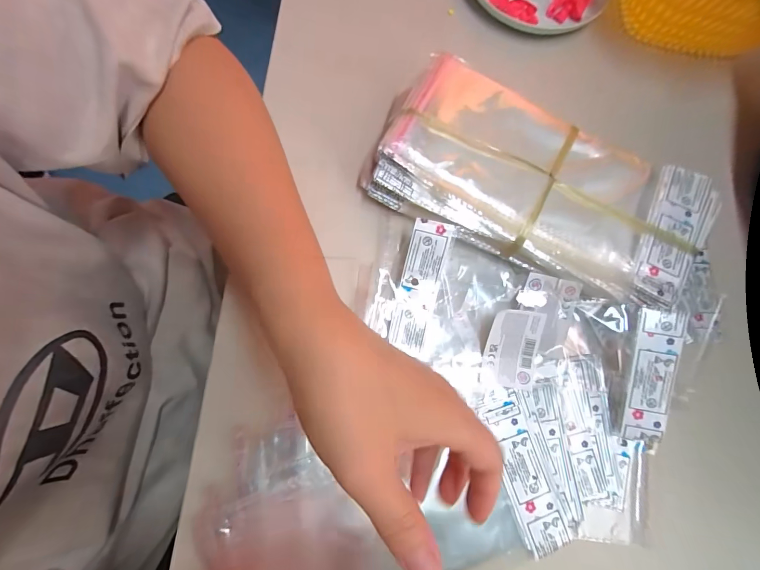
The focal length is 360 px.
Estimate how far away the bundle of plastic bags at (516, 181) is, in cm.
28.6
